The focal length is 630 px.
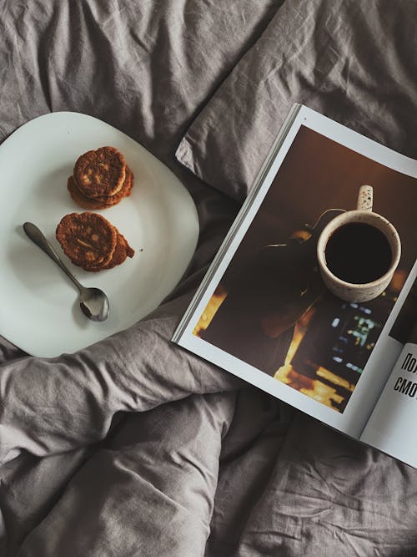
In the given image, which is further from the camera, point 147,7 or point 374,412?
point 147,7

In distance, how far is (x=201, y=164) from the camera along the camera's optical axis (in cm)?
79

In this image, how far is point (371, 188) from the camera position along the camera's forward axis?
74cm

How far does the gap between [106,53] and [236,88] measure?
18cm

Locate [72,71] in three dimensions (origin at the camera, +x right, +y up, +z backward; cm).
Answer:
(-18, 27, -82)

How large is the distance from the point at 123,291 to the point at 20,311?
0.13 m

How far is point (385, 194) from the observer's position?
2.41 ft

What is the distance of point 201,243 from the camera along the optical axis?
802 millimetres

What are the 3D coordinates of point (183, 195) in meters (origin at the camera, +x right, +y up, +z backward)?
(-0.03, 0.10, -0.79)

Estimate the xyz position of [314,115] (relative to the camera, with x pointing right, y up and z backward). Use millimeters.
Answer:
(129, 197, -759)

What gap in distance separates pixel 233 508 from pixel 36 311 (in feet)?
1.07

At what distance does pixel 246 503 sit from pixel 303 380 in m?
0.15

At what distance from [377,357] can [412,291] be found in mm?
87

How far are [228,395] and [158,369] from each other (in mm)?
94

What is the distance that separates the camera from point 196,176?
805mm

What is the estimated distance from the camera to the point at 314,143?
2.47 feet

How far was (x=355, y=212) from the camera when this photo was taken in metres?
0.66

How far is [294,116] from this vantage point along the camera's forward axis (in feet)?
2.48

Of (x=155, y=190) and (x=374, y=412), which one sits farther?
(x=155, y=190)

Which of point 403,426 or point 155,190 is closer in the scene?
point 403,426

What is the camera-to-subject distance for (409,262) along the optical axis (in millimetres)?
716
